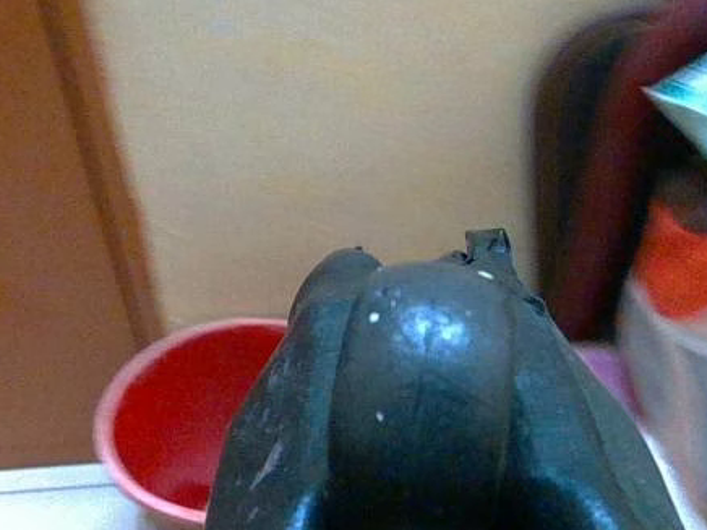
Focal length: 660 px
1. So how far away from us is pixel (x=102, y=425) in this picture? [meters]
0.689 meters.
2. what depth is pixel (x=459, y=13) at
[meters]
0.606 meters.
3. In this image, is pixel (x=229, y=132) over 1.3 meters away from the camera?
No.
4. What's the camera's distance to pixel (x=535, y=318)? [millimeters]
73 millimeters.
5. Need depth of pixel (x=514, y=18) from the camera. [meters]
0.612 meters.
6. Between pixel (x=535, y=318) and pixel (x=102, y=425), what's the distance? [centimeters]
69.5 centimeters.
